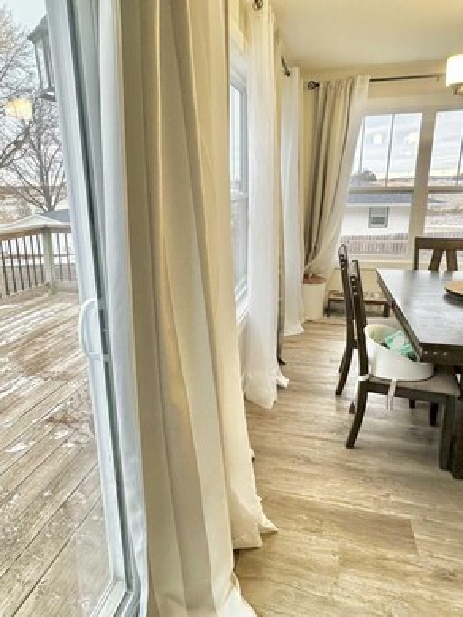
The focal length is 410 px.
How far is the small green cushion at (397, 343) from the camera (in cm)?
227.5
